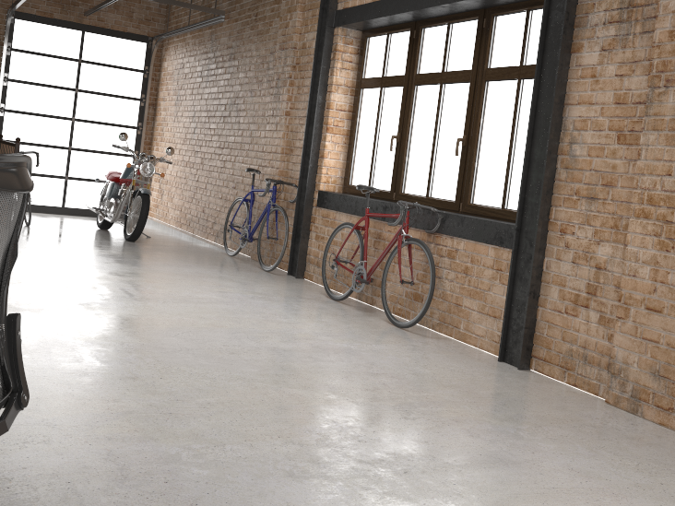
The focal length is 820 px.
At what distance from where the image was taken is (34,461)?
2.93 meters

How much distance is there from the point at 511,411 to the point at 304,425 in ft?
4.05

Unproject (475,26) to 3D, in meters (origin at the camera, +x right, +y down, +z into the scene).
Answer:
(1.12, -1.84, 6.51)

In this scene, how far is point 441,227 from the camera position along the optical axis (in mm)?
6301

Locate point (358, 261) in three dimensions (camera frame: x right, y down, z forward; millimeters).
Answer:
(188, 72, 7399)

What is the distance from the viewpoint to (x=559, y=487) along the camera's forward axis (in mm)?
3307

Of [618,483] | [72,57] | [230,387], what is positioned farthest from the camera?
[72,57]

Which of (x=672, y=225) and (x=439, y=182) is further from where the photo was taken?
(x=439, y=182)

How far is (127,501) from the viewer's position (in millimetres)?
2699

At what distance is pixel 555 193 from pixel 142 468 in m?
3.29

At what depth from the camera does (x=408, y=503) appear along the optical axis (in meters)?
2.96

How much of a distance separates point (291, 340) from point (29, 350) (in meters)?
1.67

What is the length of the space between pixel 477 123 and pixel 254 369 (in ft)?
9.63

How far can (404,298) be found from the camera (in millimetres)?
6734

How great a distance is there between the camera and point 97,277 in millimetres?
6879

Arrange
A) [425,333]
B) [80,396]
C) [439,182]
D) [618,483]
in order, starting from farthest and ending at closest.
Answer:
[439,182], [425,333], [80,396], [618,483]

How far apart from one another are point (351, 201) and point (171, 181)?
5.75 m

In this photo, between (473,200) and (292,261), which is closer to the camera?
(473,200)

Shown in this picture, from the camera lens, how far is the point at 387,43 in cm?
769

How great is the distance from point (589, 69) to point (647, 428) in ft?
7.12

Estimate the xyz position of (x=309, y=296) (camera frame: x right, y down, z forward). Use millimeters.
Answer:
(-248, 380, 7283)

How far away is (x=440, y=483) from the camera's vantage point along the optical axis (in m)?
3.19
